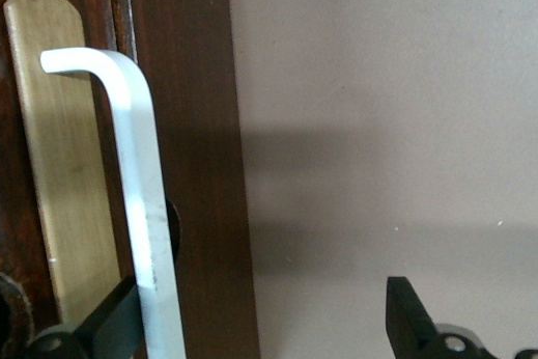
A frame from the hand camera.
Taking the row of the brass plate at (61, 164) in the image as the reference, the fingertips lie below it.
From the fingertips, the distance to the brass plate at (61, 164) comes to 3.7 inches.
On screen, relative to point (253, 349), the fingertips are higher.
